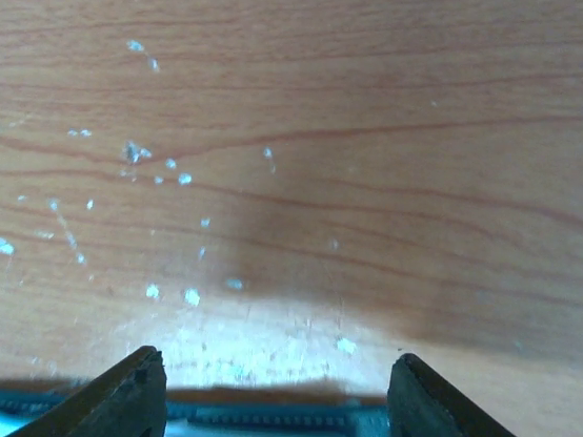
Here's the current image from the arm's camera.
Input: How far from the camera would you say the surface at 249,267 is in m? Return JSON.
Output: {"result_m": 0.112}
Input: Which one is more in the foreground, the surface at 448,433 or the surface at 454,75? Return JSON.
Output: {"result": "surface at 448,433"}
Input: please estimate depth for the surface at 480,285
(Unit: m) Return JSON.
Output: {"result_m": 0.103}
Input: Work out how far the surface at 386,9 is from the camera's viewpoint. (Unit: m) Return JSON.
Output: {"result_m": 0.095}
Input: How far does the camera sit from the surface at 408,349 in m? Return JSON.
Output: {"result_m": 0.109}
